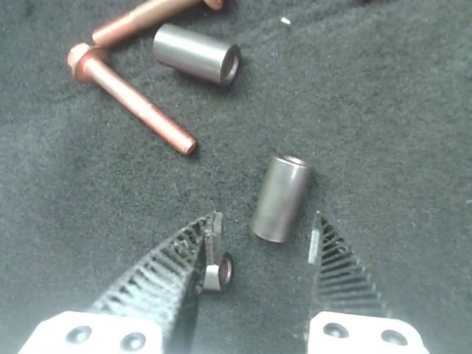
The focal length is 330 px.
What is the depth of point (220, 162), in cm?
17.1
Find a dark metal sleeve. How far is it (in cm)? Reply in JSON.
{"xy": [200, 55], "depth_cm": 14.7}
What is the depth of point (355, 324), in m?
0.08
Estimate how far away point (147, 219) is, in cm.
19.6
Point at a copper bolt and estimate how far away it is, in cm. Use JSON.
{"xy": [85, 59], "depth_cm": 17.6}
